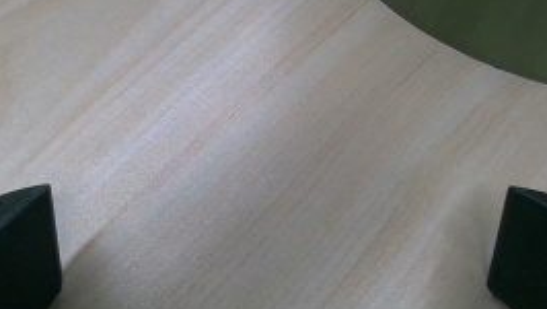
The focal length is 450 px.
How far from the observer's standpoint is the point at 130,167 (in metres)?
0.108

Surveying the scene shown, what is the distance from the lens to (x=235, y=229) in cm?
10.2

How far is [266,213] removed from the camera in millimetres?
105

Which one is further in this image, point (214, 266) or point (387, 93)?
point (387, 93)

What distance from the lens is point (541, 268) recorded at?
79 mm

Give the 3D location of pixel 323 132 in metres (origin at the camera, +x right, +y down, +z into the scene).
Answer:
(0.013, -0.005, 0.117)

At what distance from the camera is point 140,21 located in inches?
5.14

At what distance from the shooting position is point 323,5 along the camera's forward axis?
13.9 cm

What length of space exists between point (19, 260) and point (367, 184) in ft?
0.253

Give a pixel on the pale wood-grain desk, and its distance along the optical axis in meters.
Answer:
[138,110], 0.116 meters

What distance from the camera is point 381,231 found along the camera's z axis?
105 millimetres

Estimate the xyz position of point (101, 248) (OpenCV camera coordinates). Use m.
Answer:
(-0.039, 0.021, 0.097)

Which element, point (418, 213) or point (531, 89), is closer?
point (418, 213)

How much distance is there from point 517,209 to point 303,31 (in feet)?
0.248

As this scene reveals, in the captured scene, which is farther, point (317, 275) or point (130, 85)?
point (130, 85)

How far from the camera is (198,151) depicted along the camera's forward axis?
11.1cm

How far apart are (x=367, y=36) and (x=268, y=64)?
0.102 feet

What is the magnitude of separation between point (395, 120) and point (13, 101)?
102mm
